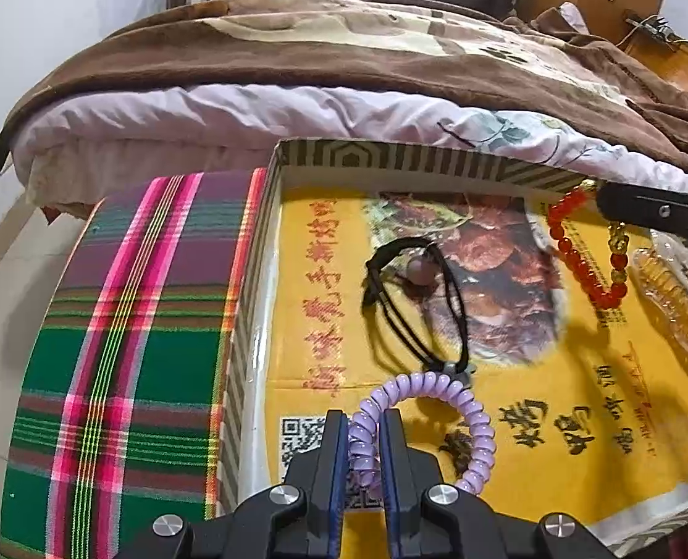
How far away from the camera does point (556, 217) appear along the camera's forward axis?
20.3 centimetres

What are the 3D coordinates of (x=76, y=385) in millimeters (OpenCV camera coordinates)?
(-129, 46, 143)

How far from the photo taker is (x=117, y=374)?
0.15m

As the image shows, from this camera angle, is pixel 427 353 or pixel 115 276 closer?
pixel 427 353

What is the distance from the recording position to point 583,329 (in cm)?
17.6

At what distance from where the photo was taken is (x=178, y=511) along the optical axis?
11.4cm

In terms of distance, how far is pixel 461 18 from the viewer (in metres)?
1.31

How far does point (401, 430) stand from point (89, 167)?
1.921ft

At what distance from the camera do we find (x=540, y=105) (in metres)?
0.56

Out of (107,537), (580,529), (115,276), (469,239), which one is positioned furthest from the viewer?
(469,239)

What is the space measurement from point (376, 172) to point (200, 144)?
13.66 inches

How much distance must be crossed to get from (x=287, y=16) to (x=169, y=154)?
0.46 meters

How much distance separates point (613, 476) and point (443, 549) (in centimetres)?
12.3

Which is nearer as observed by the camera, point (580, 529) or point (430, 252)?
point (580, 529)

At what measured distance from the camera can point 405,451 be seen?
0.09m

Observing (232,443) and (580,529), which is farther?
(232,443)

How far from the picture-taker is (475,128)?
1.553 feet

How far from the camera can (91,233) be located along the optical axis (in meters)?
0.21

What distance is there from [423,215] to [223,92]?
38.5cm

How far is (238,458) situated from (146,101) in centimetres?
51.1

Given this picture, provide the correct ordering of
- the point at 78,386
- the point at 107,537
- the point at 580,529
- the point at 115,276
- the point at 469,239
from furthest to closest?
the point at 469,239, the point at 115,276, the point at 78,386, the point at 107,537, the point at 580,529

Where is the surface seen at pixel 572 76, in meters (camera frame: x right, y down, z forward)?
(0.695, -0.665, 0.909)

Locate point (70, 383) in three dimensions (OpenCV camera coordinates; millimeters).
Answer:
(-133, 45, 143)
